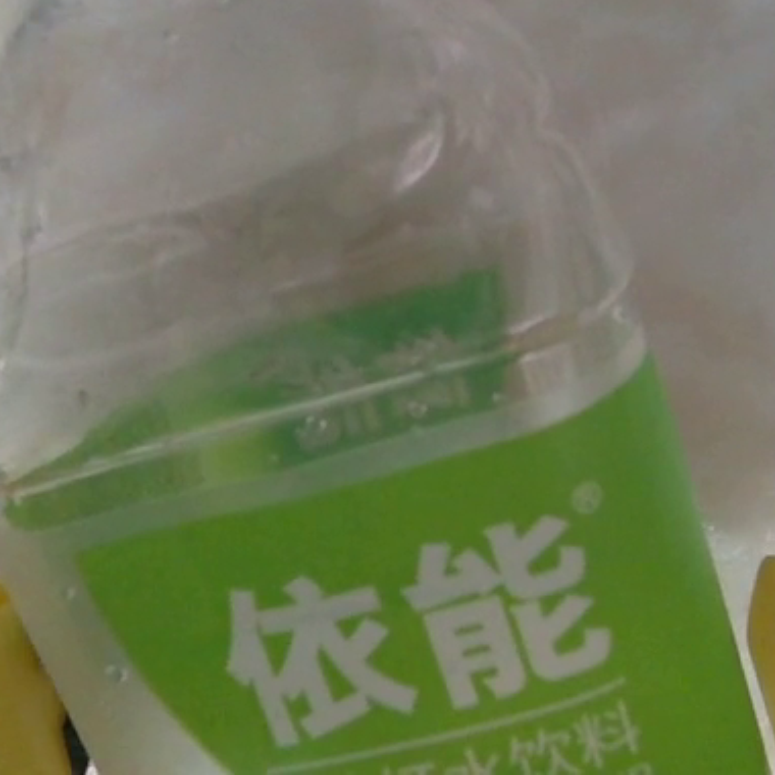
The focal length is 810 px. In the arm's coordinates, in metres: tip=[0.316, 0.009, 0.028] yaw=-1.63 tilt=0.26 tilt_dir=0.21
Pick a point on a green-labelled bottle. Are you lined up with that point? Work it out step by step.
Green-labelled bottle: pixel (370, 612)
Where the gripper would land: (444, 513)
Offset right in the picture ≈ -0.002 m
Offset up in the picture ≈ 0.022 m, ignoring height (the point only appears below the landing spot because of the viewpoint)
Picture right, in the arm's axes = (cos(yaw), sin(yaw)) = (cos(-1.63), sin(-1.63)) = (-0.059, -0.998)
Picture up, in the arm's axes = (-sin(yaw), cos(yaw)) = (0.998, -0.059)
Move = offset right × picture right + offset up × picture up = -0.002 × (-0.059, -0.998) + 0.022 × (0.998, -0.059) = (0.022, 0.001) m
Target = tip + move = (0.316, 0.009) + (0.022, 0.001) = (0.338, 0.010) m
Distance to move = √(0.022² + 0.001²) = 0.022 m
Lined up (within 0.02 m)? 0.022 ≥ 0.02, so no
